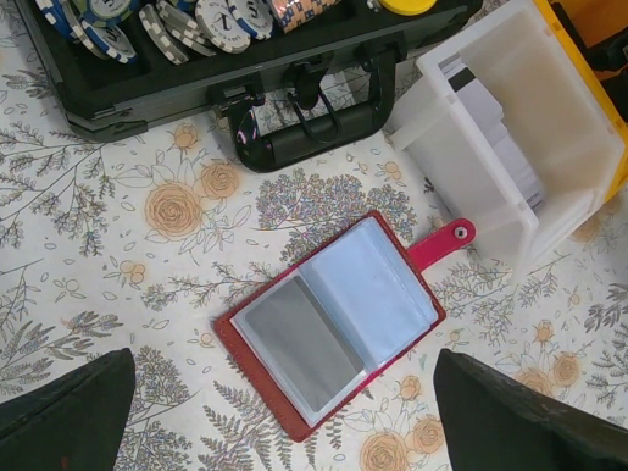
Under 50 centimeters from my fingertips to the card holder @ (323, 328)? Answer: Yes
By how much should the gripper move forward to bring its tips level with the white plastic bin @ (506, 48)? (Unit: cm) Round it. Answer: 33 centimeters
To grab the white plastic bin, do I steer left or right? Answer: Right
